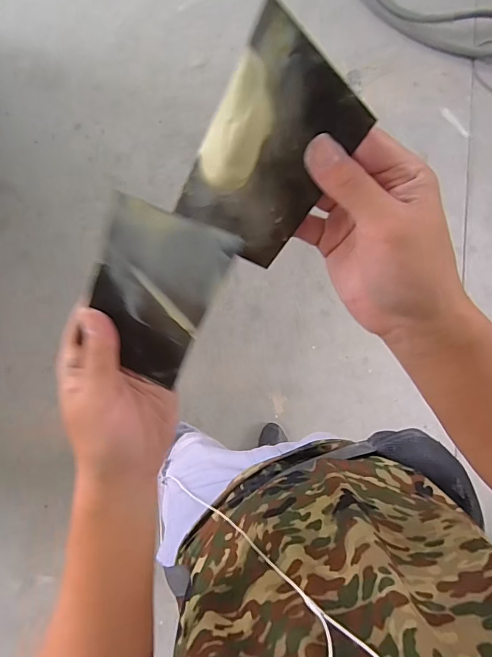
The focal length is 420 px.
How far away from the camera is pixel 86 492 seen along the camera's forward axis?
287mm

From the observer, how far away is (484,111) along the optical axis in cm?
150.1

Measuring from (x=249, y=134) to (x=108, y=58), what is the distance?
1641 mm

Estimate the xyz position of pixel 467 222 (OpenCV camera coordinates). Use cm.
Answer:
(81.6, -38.9, 154.1)

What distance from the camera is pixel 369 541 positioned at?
0.297 metres

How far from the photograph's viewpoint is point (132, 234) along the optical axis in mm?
238

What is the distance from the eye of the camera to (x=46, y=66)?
5.018 feet

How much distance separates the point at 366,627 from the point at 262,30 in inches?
12.80

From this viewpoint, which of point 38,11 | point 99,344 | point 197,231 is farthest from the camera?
point 38,11

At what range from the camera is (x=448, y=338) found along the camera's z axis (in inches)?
9.69

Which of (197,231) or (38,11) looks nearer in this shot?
(197,231)

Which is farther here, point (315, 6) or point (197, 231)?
point (315, 6)

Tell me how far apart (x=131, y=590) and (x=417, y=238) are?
0.301 metres

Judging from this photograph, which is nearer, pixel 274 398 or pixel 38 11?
pixel 274 398

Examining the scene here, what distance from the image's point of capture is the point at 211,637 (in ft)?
0.965

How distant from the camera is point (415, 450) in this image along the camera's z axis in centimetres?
55.4

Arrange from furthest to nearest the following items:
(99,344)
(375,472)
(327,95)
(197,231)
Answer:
(375,472)
(99,344)
(197,231)
(327,95)

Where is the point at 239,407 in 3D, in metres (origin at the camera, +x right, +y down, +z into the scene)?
(-0.019, 0.247, 1.303)

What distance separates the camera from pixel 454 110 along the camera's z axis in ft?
5.117

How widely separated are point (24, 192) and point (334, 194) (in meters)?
1.588

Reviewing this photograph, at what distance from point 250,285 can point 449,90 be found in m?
1.064

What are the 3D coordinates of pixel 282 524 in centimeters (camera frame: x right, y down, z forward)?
(3.3, 17.8, 38.1)

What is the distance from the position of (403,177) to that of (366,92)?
1816mm
